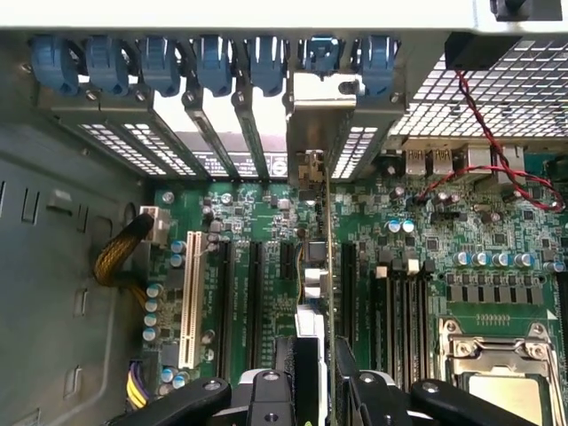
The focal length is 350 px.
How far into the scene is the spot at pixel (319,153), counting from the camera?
Roughly 172 millimeters.

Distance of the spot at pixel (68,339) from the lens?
It's 169 millimeters away.

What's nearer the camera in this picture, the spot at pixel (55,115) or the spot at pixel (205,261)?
The spot at pixel (55,115) is the nearer one.

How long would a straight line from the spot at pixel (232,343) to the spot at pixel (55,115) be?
Around 164 millimeters.

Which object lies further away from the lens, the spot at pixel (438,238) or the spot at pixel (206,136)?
The spot at pixel (438,238) sits farther back.

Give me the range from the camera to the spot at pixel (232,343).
Its depth is about 230 millimeters.

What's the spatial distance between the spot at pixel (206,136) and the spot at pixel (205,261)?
97 millimeters

